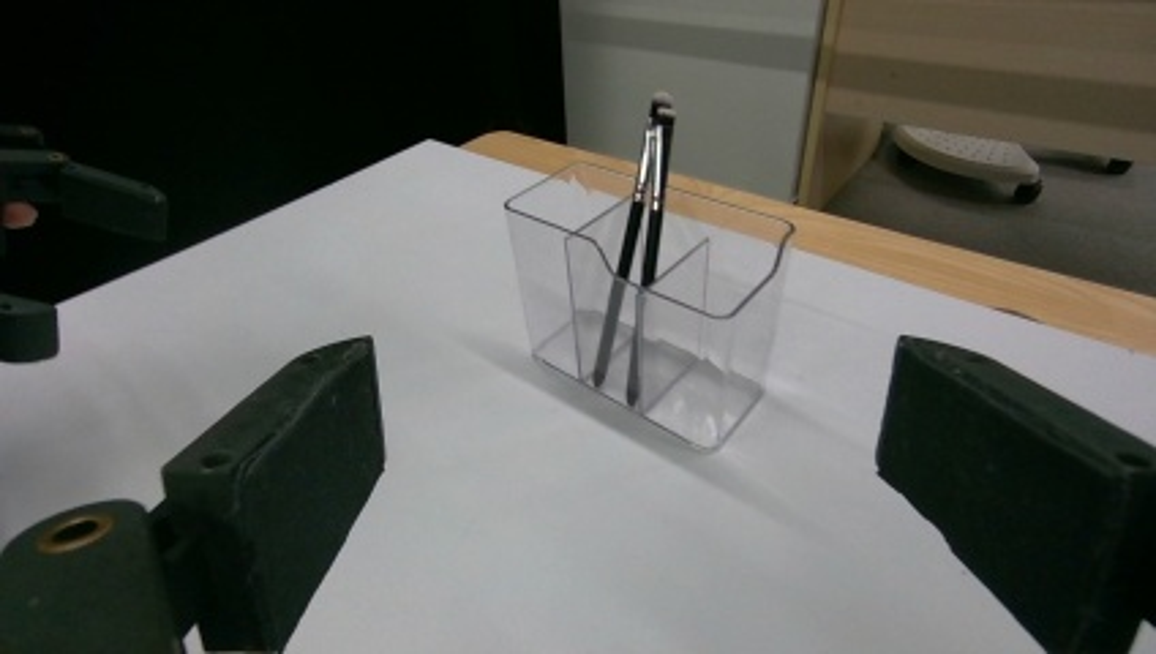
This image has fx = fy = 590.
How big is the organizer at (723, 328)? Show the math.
Real size ≈ 13.9 cm
Edge pixels: (511, 234), (771, 347)
Apparent size = √((771 − 511)² + (347 − 234)²) = 283 px
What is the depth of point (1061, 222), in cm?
151.4
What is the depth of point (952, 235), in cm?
150.6
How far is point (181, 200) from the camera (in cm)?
121.4
